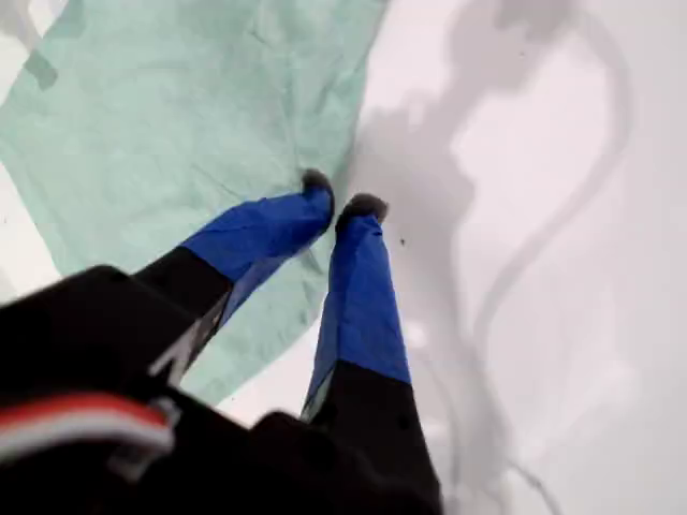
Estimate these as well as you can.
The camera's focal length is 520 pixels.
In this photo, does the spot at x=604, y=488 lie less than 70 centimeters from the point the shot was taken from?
Yes.
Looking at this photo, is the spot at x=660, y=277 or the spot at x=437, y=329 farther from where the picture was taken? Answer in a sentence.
Of the pair the spot at x=660, y=277 and the spot at x=437, y=329, the one farther out is the spot at x=437, y=329.
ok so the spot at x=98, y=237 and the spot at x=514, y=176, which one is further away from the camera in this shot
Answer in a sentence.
Of the spot at x=98, y=237 and the spot at x=514, y=176, the one with the larger depth is the spot at x=98, y=237.
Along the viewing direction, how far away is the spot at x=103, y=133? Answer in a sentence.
The camera is separated from the spot at x=103, y=133 by 42.2 centimeters.
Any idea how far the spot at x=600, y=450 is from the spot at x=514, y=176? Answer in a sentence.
The segment joining the spot at x=600, y=450 and the spot at x=514, y=176 has a length of 16.5 centimeters.
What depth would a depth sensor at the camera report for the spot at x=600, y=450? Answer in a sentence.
The spot at x=600, y=450 lies at roughly 30.5 centimeters from the camera.
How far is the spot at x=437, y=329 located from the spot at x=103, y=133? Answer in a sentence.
As the crow flies, the spot at x=437, y=329 to the spot at x=103, y=133 is 30.1 centimeters.
